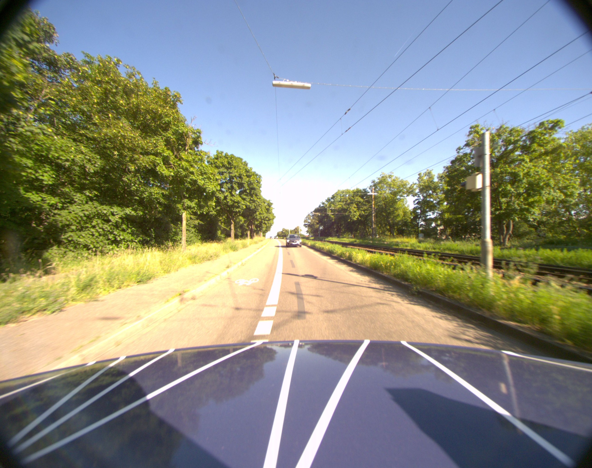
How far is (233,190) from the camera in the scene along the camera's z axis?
70.3ft

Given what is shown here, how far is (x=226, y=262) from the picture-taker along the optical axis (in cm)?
1181

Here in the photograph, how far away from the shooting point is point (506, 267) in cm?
1005

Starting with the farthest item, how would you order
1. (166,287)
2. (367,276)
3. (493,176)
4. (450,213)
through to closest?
(450,213), (493,176), (367,276), (166,287)

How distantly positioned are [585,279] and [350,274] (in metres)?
8.17

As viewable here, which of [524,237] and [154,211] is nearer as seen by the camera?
[154,211]

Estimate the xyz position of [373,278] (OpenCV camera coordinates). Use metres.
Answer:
(2.87, 1.57, 7.79)

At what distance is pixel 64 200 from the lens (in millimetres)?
9378

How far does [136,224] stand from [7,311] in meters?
11.1

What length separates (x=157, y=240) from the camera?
16591mm

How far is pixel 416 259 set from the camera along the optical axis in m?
13.4

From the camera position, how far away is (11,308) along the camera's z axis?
4150 millimetres

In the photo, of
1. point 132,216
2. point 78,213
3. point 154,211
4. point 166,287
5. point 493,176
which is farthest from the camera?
point 493,176

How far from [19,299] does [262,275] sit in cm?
617

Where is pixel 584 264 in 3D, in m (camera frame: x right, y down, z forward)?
(10.82, 1.06, 7.82)

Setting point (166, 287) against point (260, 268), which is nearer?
point (166, 287)

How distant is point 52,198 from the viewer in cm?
926

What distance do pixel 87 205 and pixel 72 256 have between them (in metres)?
3.48

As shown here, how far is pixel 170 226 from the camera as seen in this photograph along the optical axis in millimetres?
19234

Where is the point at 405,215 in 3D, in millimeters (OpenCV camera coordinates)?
(25352, -4755, 48423)

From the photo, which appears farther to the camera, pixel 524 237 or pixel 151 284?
pixel 524 237

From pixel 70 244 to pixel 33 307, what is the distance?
8301 mm

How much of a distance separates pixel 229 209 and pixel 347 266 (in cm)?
1979
